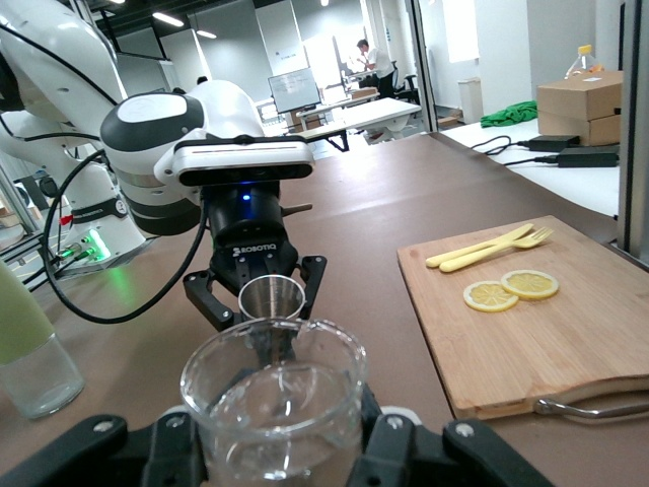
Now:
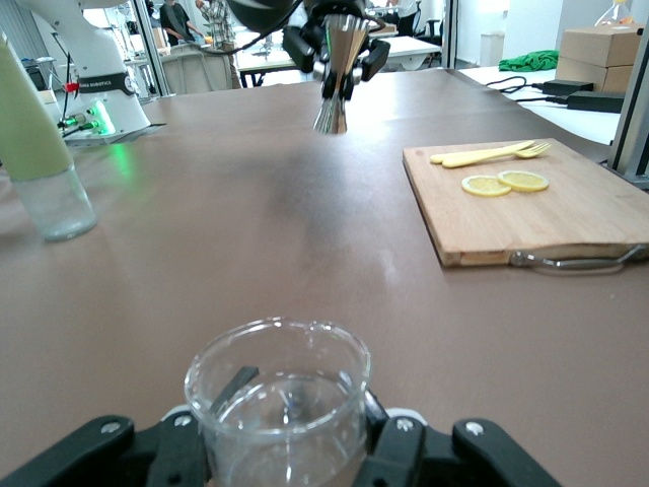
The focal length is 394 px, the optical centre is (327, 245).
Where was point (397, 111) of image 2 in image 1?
[386, 192]
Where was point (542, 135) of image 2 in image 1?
[539, 210]
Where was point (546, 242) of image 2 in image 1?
[572, 382]
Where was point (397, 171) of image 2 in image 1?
[393, 278]
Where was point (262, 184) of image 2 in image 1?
hidden
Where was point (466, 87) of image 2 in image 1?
[453, 153]
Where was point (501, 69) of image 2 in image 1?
[483, 126]
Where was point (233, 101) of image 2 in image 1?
hidden
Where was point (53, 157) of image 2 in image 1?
[30, 334]
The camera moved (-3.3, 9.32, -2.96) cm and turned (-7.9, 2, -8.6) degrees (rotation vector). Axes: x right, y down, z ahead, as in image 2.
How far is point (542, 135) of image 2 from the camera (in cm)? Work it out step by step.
In image 1: (539, 210)
Lens distortion: small
With the camera's turn undone = (539, 210) rotated by (7.9, -2, 8.6) degrees = (532, 187)
Shift in y = 187 − 135 = 52 px
Pixels from centre = 187 − 245 = -58 px
Depth = (focal length × move down − pixels from centre × move ahead) ÷ shift = (394 × 9.32 − (-58) × (-2.96)) ÷ 52 = (3672.08 − 171.68) ÷ 52 = 3500.4 ÷ 52 = 67.3 cm
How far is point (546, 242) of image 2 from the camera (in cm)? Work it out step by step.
In image 1: (572, 382)
Lens distortion: small
With the camera's turn undone = (572, 382) rotated by (7.9, -2, 8.6) degrees = (526, 353)
Shift in y = 353 − 242 = 111 px
Pixels from centre = 353 − 245 = 108 px
Depth = (focal length × move down − pixels from centre × move ahead) ÷ shift = (394 × 9.32 − 108 × (-2.96)) ÷ 111 = (3672.08 − (-319.68)) ÷ 111 = 3991.76 ÷ 111 = 36.0 cm
